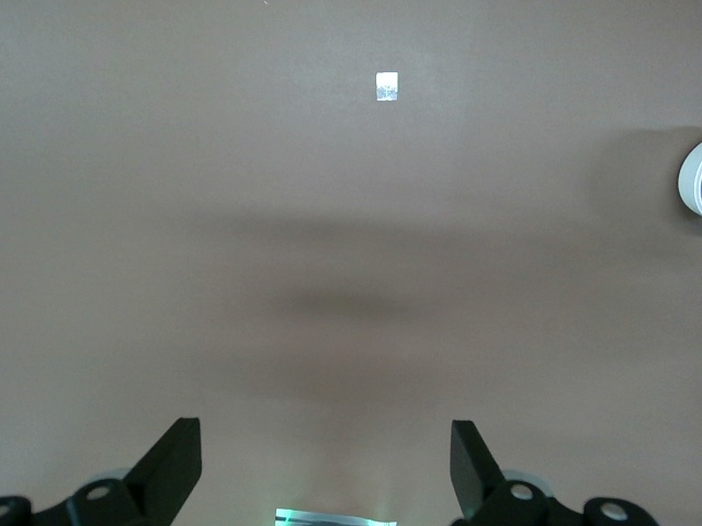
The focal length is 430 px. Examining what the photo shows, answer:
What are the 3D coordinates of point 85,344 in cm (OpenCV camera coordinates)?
(-38.9, 11.1, 60.9)

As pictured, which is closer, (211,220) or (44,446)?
(211,220)

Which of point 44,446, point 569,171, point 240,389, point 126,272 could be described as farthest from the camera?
point 44,446

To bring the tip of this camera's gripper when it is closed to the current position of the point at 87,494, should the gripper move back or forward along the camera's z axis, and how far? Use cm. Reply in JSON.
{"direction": "back", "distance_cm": 6.2}

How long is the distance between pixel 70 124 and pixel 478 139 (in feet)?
1.62

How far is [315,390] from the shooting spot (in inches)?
24.26

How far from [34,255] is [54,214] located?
7.0 cm

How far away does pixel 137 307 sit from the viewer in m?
0.59

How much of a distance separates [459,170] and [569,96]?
146 millimetres

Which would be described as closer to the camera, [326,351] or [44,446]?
[326,351]

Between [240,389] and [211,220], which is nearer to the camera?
[211,220]

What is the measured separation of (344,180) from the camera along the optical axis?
0.52m

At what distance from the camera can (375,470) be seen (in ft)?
2.14

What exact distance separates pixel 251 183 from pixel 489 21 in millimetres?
329

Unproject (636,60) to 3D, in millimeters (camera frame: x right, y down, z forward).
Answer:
(314, -231, 469)

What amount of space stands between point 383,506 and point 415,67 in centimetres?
64.1

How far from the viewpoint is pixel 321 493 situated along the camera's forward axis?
671 millimetres

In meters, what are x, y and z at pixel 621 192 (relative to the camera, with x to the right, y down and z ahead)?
(0.327, -0.093, 0.517)

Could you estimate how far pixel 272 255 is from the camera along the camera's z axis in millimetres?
557

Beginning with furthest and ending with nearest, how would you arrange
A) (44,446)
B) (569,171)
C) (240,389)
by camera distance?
(44,446)
(240,389)
(569,171)

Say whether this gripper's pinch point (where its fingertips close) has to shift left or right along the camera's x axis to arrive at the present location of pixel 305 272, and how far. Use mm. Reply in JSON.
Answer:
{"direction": "left", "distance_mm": 54}

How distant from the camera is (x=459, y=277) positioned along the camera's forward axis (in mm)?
558

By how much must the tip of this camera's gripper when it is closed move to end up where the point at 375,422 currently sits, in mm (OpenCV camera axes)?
(42, 167, 463)

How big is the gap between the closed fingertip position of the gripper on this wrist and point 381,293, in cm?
40.7

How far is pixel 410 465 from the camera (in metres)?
0.65

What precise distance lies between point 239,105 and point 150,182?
0.15 meters

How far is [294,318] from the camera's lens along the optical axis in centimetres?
58.3
